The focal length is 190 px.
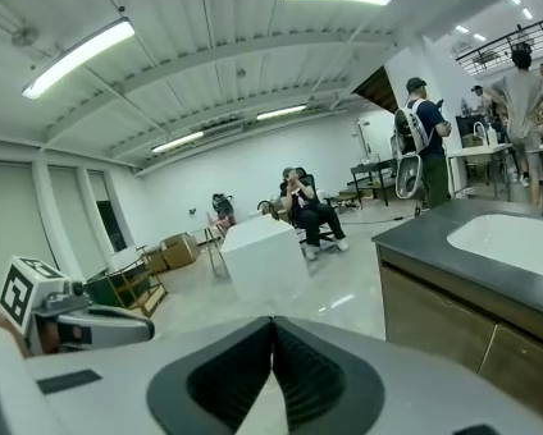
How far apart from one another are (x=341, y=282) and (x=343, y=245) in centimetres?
68.8

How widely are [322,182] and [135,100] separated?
13.429 ft

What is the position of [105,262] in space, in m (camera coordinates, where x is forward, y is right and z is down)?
(2.879, -3.045, 0.814)

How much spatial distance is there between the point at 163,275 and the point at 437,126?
4810 millimetres

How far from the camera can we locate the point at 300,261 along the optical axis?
1890 mm

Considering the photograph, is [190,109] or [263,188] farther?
[263,188]

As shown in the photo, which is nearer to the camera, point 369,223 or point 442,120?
point 442,120

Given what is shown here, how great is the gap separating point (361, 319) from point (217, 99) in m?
3.92

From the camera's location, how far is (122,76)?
1736 mm

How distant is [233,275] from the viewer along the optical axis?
1832 millimetres

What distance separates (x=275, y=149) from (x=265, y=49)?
8.127 ft

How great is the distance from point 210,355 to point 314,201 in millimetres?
2513

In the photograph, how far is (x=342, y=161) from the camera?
464.1 centimetres

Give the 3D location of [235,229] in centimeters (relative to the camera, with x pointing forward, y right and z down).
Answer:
(277.8, -53.1, 17.5)

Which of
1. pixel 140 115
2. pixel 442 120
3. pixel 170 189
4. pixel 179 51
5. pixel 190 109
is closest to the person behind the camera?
pixel 442 120

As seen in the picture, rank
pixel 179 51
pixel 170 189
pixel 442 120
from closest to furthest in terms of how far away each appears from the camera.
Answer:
pixel 442 120
pixel 179 51
pixel 170 189

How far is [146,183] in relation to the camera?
4.21 metres

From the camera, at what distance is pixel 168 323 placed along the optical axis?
5.973ft

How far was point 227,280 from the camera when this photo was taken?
2516 millimetres

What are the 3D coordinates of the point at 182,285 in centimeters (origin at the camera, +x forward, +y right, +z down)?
(275.1, -138.0, 105.3)

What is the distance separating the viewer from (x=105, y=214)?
321.2 centimetres

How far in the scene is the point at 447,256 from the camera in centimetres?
34.3

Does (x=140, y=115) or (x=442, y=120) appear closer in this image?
(x=442, y=120)
